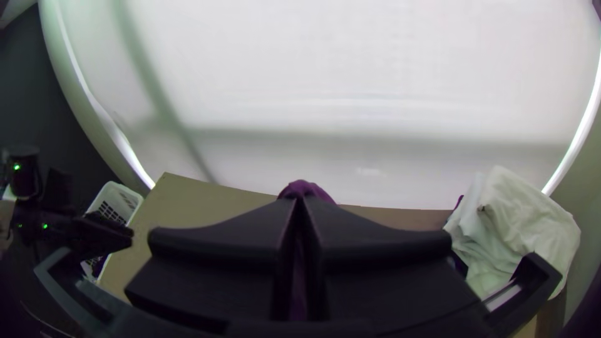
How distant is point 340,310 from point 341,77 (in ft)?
1.289

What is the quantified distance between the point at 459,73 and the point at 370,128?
0.735ft

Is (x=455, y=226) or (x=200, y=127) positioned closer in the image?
(x=455, y=226)

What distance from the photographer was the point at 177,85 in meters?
0.497

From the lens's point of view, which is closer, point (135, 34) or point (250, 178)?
point (135, 34)

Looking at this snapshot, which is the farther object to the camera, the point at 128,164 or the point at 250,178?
the point at 128,164

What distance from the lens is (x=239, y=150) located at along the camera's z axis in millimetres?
610

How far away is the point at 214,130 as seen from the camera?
580 millimetres

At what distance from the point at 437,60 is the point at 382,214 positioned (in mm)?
350

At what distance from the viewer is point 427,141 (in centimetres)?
42.5

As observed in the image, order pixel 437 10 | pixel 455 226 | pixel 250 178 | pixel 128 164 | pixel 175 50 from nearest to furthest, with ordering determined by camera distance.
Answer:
pixel 437 10
pixel 455 226
pixel 175 50
pixel 250 178
pixel 128 164

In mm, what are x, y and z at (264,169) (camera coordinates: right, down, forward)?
(-110, 80, 640)

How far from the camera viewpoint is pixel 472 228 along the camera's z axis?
24.0 centimetres

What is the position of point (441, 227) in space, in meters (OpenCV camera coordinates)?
(0.319, 0.191, 0.385)

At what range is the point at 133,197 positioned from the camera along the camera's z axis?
0.650 m

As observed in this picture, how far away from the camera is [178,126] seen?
1.999 ft

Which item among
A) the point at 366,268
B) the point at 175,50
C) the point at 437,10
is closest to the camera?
the point at 366,268

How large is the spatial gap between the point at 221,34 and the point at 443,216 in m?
0.634

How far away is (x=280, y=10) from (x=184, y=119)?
1.446 feet

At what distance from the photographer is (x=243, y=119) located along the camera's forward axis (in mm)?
523

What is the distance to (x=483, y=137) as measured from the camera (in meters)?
0.368

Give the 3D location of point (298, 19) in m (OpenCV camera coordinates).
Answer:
(-0.005, -0.212, 0.326)

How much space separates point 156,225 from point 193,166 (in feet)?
0.914
